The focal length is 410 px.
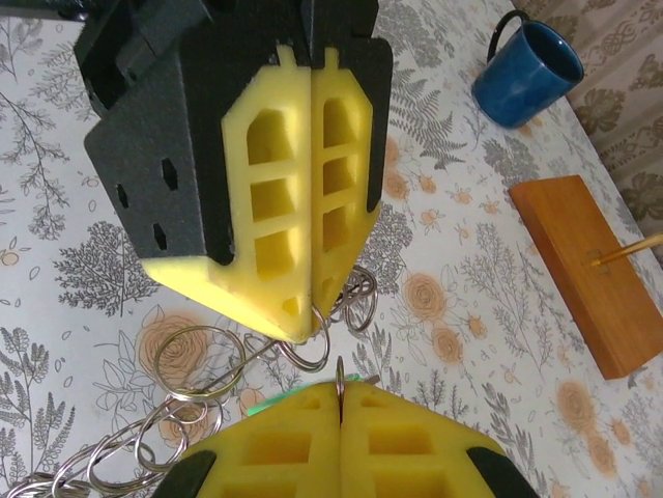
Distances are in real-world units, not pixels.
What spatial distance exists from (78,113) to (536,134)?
1.651 ft

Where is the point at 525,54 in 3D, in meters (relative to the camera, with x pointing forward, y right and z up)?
(0.415, 0.198, 0.201)

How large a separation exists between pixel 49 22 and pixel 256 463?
354mm

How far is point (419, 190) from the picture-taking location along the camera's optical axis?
1.252ft

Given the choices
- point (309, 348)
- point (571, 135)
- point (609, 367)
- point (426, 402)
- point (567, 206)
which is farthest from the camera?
point (571, 135)

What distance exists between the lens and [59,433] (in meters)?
0.20

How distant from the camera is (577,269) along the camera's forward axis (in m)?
0.41

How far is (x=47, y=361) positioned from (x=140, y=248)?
6.66 inches

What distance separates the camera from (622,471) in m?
0.35

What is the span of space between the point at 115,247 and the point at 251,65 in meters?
0.22

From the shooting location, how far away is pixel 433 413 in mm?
75

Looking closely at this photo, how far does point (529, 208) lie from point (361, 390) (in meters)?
0.40

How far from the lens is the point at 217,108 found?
2.50 inches

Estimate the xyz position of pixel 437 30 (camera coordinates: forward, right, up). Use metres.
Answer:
(0.520, 0.134, 0.282)

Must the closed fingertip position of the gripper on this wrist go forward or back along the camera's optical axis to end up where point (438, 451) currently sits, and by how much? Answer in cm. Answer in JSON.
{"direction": "back", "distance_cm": 3.0}

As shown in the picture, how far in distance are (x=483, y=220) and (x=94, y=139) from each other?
0.37 m

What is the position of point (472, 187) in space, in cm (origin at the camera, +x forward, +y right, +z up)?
(41.7, 14.3, 6.3)

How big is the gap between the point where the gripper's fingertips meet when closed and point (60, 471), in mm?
173

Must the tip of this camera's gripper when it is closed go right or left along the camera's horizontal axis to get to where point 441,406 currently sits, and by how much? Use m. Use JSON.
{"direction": "right", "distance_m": 0.078}

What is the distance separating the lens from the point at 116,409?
21.4 cm

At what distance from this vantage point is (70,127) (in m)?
0.27

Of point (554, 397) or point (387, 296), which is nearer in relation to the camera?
point (387, 296)

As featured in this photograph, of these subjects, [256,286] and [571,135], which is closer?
[256,286]

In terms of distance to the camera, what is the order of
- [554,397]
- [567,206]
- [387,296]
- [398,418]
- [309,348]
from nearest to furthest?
[398,418]
[309,348]
[387,296]
[554,397]
[567,206]

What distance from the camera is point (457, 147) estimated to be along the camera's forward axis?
0.43 m

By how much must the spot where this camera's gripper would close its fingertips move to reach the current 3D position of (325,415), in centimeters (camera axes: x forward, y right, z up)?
(-1.9, -0.3, 0.5)
